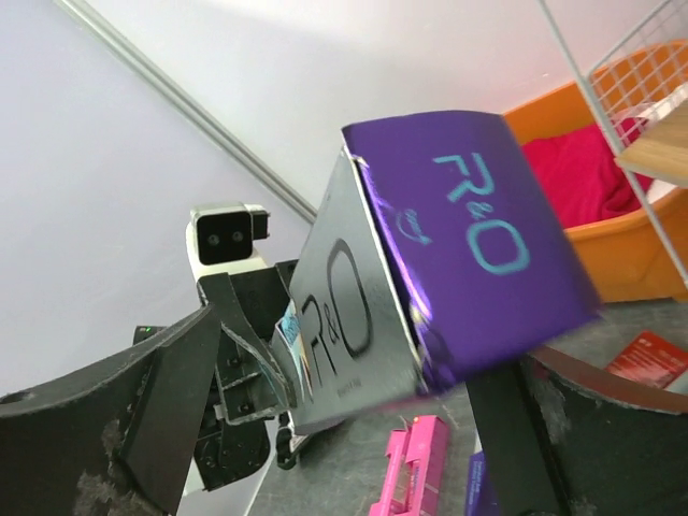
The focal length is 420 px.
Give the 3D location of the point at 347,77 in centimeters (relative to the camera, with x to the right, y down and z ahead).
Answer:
(1.0, -30.0, 69.5)

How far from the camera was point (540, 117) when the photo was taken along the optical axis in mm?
604

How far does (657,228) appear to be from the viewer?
347 mm

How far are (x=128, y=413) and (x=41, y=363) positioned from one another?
2.476 feet

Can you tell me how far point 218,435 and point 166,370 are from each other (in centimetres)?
28.6

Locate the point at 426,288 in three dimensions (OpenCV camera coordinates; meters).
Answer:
(0.014, 0.005, 0.072)

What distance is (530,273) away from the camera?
74mm

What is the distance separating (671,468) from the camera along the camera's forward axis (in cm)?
5.4

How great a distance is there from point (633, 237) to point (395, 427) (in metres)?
0.42

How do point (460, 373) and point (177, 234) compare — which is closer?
point (460, 373)

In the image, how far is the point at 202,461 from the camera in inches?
13.99

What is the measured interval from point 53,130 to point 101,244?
218mm

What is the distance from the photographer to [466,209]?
0.252 ft

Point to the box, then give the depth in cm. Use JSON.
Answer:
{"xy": [430, 258], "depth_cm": 7.3}

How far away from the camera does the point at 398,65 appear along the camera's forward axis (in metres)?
0.64

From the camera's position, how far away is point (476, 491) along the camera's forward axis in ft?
1.43

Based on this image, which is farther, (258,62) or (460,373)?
(258,62)

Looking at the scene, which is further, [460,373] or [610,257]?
[610,257]
